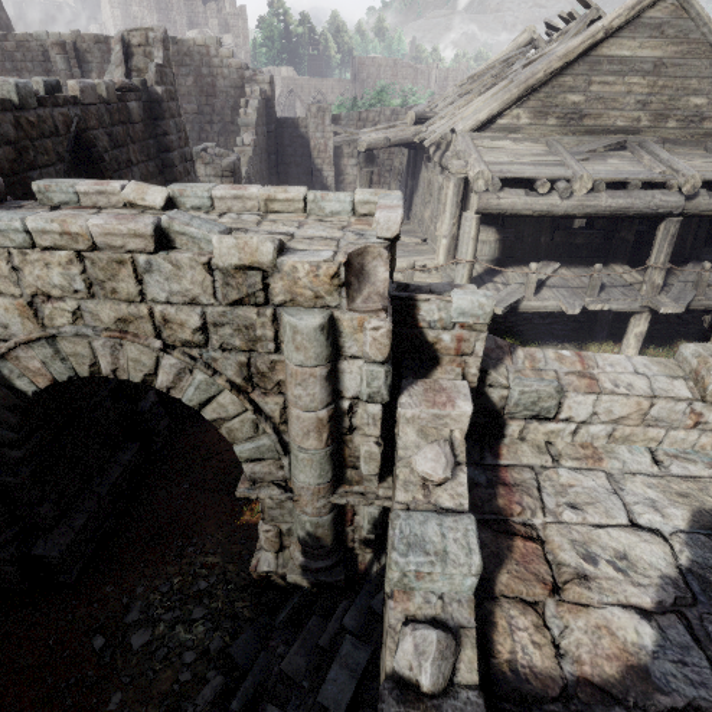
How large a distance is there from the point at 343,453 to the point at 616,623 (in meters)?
3.09

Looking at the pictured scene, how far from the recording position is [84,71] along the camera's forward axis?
2526 cm

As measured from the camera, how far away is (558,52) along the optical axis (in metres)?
11.3

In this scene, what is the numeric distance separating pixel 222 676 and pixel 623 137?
536 inches

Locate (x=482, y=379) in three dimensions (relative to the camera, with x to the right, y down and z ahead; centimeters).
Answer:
(162, 32, 590)

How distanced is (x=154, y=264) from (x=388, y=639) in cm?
382

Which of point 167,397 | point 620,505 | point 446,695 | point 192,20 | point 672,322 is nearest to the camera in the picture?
point 446,695

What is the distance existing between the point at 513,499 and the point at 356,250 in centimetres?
335

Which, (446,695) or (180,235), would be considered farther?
(180,235)

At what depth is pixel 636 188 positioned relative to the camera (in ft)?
34.0

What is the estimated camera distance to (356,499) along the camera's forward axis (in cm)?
527

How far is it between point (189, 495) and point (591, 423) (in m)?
6.67

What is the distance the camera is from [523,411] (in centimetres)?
599

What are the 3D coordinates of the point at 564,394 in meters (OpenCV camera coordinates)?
(2.68, 0.50, 5.89)

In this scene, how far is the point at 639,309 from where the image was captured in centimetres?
1111

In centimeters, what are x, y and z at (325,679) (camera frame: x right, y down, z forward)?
(-36, 372, 502)

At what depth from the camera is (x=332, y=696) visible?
4737mm

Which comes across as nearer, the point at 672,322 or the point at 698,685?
the point at 698,685

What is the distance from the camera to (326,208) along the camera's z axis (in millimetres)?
5694

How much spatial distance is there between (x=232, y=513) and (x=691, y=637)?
21.0 ft

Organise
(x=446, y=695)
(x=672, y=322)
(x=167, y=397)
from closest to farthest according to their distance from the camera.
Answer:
1. (x=446, y=695)
2. (x=167, y=397)
3. (x=672, y=322)

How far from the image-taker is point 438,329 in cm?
532

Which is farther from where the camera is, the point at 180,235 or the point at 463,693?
the point at 180,235
